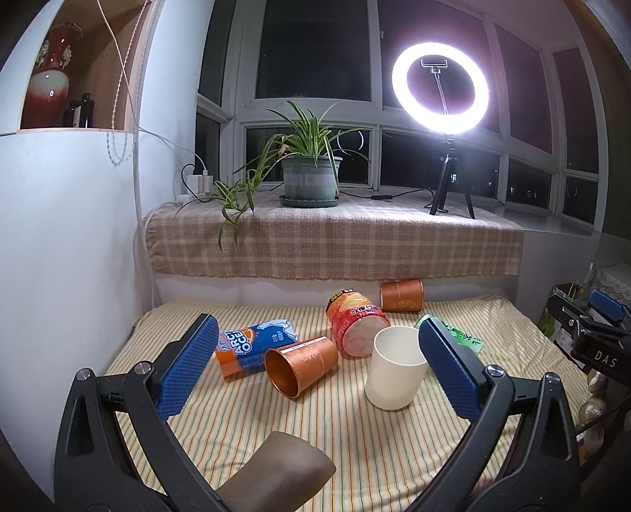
the point at (468, 290) depth estimate: 51 centimeters
farther from camera (the point at (312, 376) vs the point at (460, 165)): the point at (460, 165)
greater camera distance (the point at (341, 72), the point at (135, 219)): the point at (341, 72)
lens-to-point at (372, 171) distance: 114 centimeters
point-to-point distance the point at (372, 171)–the point at (135, 219): 104 centimeters
the point at (260, 316) distance from viewpoint: 46 centimeters
